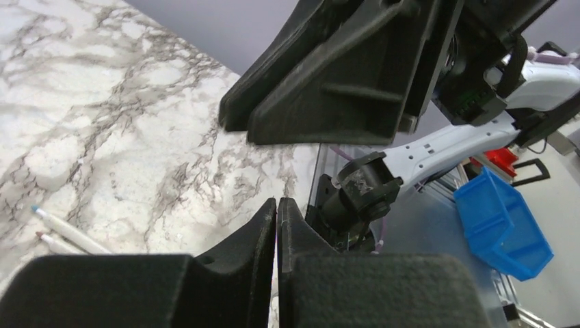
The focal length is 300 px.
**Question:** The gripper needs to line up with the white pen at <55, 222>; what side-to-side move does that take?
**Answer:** Left by 23.1cm.

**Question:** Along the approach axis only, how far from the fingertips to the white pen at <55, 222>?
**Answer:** 6.7cm.

